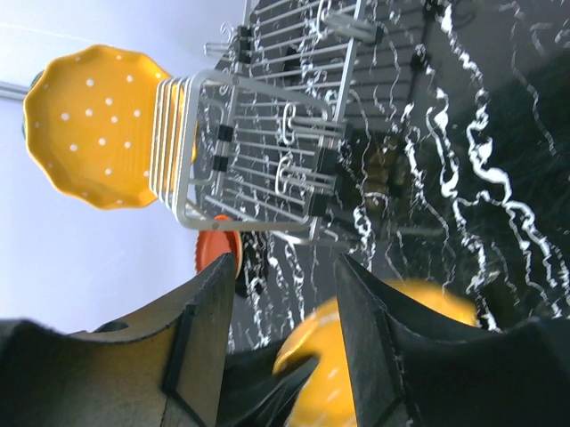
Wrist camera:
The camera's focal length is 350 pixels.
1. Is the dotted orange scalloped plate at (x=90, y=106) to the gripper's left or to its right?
Left
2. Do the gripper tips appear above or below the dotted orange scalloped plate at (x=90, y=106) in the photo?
Below
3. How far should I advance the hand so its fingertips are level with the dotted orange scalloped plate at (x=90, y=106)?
284 millimeters
